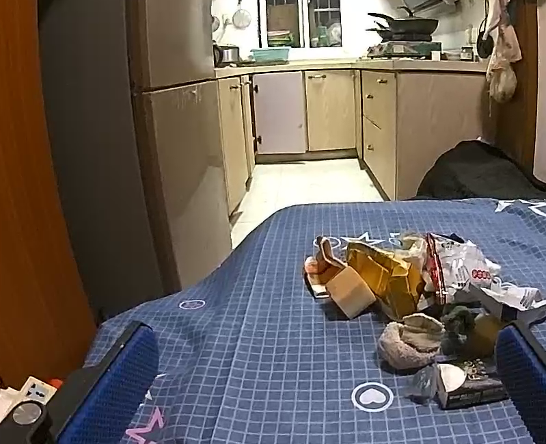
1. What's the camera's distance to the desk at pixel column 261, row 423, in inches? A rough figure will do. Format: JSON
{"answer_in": 13}
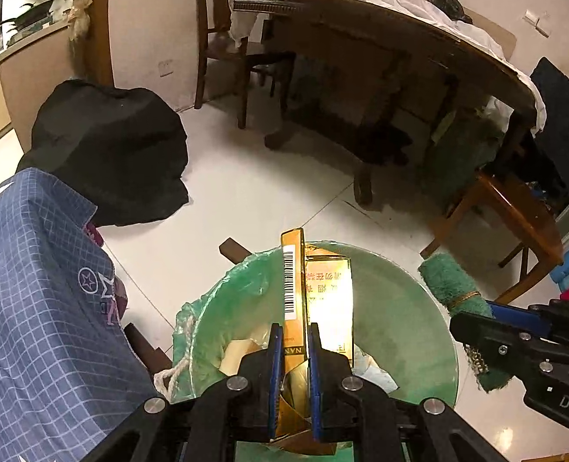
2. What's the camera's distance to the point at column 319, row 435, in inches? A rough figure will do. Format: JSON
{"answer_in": 2}
